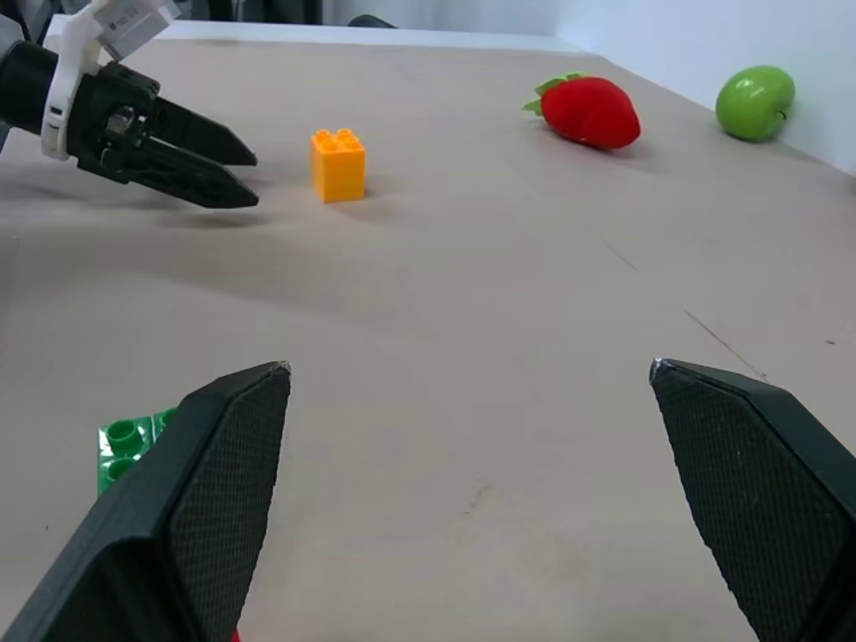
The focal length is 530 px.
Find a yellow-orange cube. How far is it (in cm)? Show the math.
Position in the image: (337, 153)
Endpoints: (338, 131), (338, 201)
Apparent size = 201 - 131 = 70 px
True size ≈ 4.7 cm
Depth = focal length * true size / apparent size = 530 * 4.7 / 70 = 35.6 cm
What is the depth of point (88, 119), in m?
0.28
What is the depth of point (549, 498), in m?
0.20
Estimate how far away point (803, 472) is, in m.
0.06
